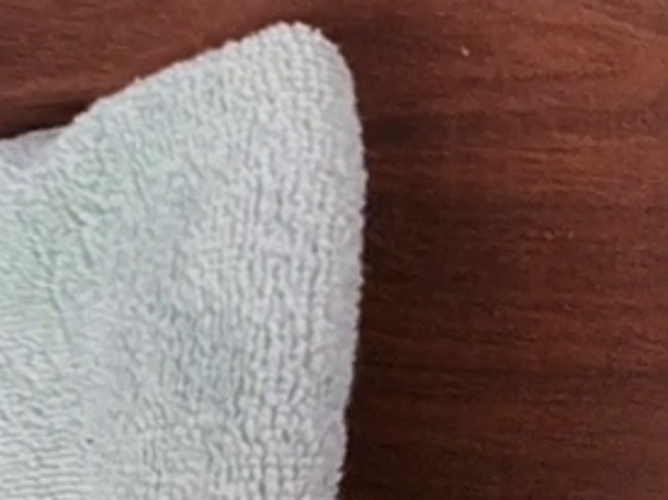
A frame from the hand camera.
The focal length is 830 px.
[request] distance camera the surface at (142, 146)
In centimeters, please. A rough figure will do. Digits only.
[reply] 12
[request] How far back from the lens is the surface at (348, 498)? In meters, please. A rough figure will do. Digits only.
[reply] 0.13
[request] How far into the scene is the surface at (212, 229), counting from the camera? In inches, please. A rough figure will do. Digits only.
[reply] 4
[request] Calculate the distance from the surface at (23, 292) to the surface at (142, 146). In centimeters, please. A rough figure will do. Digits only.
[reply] 3
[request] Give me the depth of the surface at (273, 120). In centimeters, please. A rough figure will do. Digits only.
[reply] 11
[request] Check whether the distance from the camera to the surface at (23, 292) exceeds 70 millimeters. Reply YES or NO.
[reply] YES
